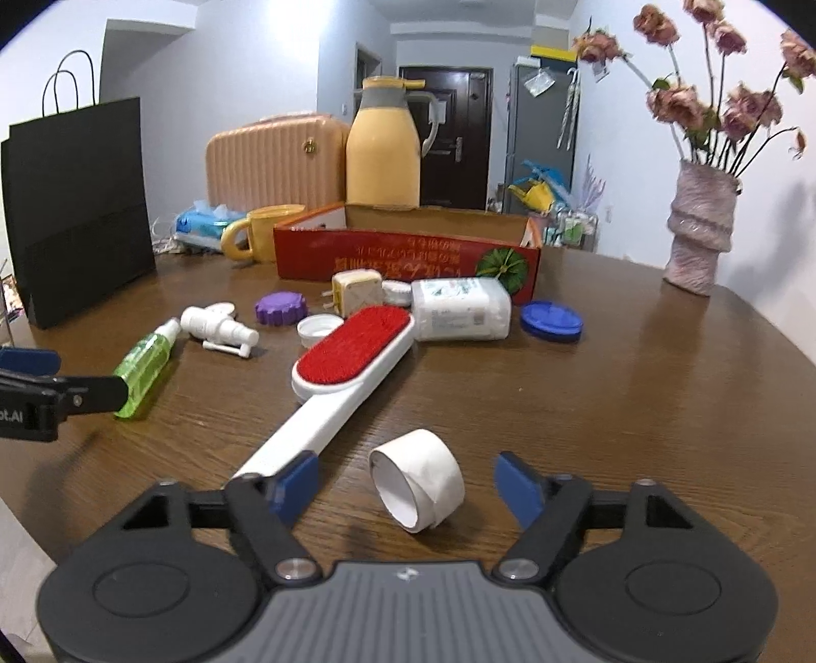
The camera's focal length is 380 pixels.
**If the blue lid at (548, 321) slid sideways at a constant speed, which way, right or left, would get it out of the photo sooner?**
Right

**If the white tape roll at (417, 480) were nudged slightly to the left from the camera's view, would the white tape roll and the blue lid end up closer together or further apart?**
Further apart

